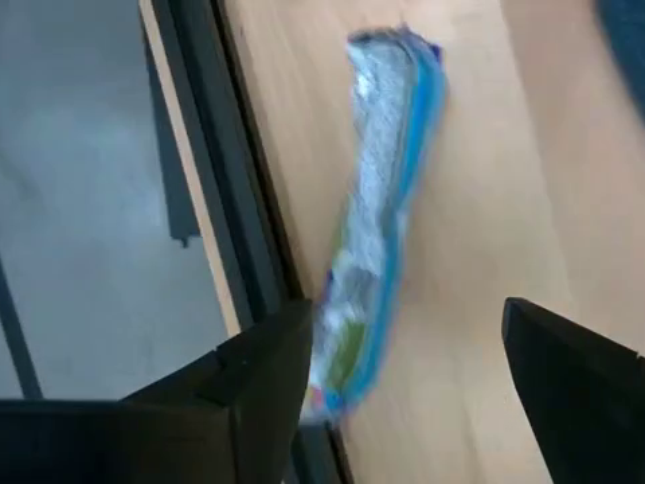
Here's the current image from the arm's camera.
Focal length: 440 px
Quick check: fingertips to the silver-blue bar seen at (374, 230), along the approach axis, how far?
[1] 14 cm
[2] 2 cm
[3] 7 cm
[4] 4 cm
Answer:
4
